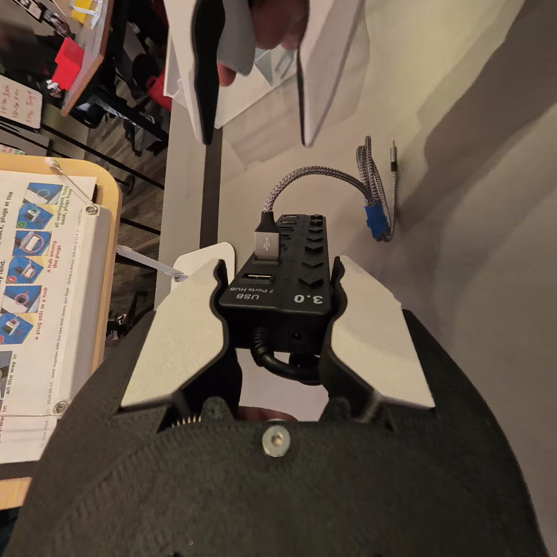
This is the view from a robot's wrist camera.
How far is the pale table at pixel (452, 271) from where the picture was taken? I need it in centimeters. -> The distance between the lens and the pale table at pixel (452, 271) is 21cm.
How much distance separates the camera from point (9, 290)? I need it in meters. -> Along the camera's viewing axis, point (9, 290) is 0.23m out.
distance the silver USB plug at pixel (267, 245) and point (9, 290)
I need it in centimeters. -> The distance from the silver USB plug at pixel (267, 245) to point (9, 290) is 28cm.
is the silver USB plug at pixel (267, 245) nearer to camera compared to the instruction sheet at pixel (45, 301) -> yes
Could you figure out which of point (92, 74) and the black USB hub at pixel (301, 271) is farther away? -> Measured from the camera, the farther of point (92, 74) and the black USB hub at pixel (301, 271) is point (92, 74).
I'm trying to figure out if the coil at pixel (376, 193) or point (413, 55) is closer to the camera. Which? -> In the depth comparison of the coil at pixel (376, 193) and point (413, 55), the closer one is the coil at pixel (376, 193).
